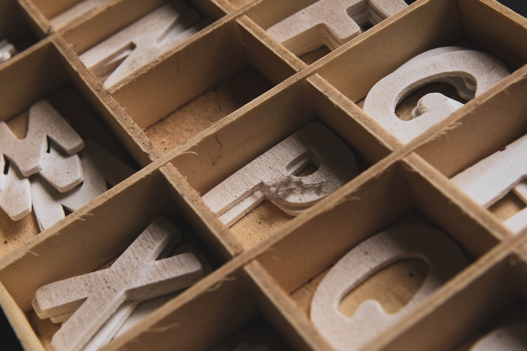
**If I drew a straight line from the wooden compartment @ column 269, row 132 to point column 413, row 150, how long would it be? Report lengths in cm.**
4.1 centimetres

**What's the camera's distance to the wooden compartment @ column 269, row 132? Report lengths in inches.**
9.4 inches

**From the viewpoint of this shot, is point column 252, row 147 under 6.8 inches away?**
no

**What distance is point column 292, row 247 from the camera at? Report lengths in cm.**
21.2 centimetres

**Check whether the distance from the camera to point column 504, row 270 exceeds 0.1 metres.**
yes

